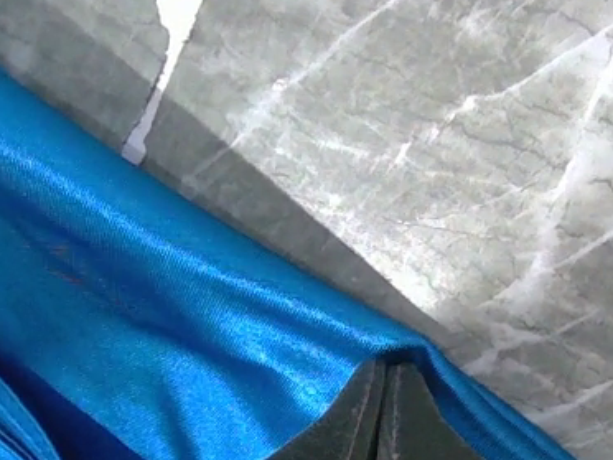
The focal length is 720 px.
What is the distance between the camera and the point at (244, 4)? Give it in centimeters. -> About 15.4 cm from the camera.
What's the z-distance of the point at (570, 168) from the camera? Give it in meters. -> The camera is 0.127 m from the point at (570, 168).
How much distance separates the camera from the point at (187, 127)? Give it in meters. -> Estimated at 0.167 m.
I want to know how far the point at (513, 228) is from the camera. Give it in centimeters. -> Close to 13.5 cm.
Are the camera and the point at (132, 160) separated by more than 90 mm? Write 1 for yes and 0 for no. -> 1
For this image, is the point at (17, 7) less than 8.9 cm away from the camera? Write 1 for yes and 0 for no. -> 0
